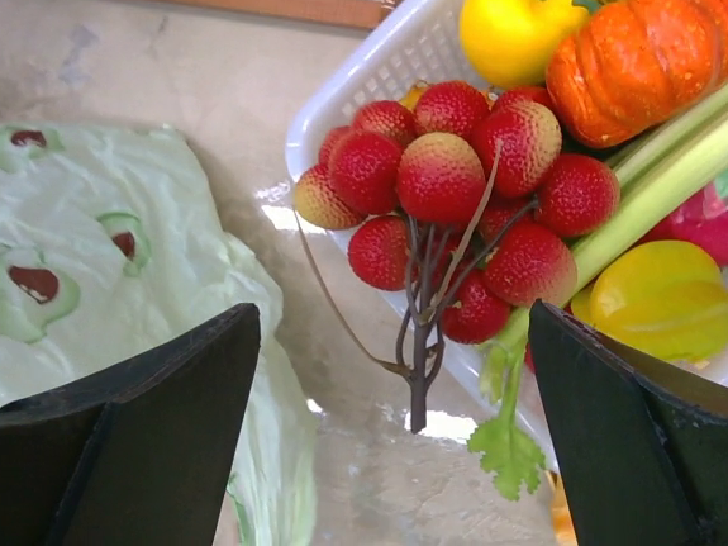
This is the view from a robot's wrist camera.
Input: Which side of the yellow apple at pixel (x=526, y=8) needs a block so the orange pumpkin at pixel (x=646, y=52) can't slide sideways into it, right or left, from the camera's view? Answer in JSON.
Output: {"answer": "right"}
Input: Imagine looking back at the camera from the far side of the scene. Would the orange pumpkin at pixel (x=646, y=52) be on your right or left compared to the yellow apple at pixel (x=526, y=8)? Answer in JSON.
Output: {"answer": "left"}
